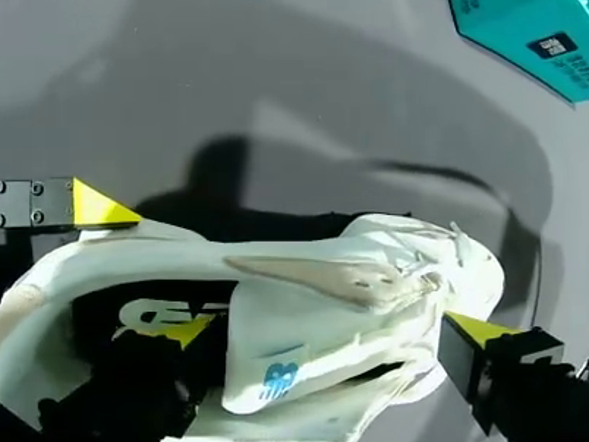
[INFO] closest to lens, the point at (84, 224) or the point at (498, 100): point at (84, 224)
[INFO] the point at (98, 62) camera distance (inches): 5.8
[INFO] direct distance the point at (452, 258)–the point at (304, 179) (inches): 4.0
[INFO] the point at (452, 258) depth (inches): 6.0
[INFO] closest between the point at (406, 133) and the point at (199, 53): point at (199, 53)
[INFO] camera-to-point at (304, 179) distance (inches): 7.7
